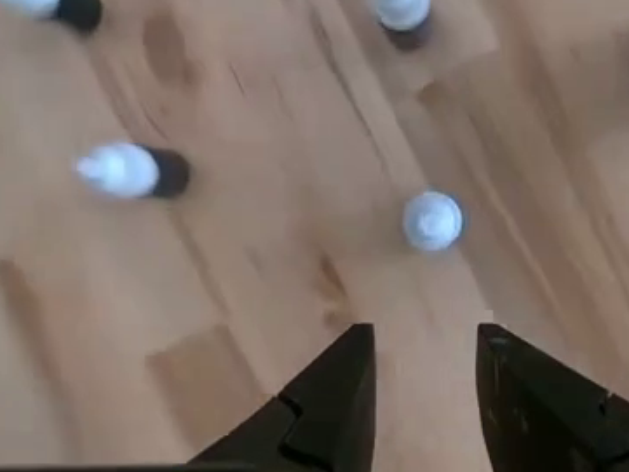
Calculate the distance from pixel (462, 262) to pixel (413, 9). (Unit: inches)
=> I get 3 in.
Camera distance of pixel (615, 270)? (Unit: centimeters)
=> Depth: 18 cm.
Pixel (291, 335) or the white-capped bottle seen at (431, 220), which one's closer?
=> The white-capped bottle seen at (431, 220), I think.
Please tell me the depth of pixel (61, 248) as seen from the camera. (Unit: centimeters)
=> 23 cm.
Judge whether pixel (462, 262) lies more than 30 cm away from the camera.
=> No
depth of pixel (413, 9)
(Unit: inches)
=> It's roughly 6 in from the lens.
